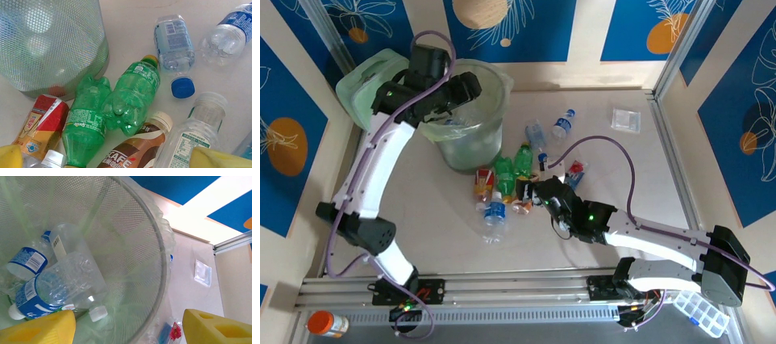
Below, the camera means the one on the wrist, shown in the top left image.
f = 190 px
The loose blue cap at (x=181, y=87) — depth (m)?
Roughly 0.283 m from the viewpoint.

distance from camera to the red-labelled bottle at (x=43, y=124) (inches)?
Approximately 10.9 in.

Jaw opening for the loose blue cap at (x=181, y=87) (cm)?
It's about 3.2 cm across.

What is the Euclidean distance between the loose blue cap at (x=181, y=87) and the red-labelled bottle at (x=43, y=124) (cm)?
Approximately 20.8 cm.

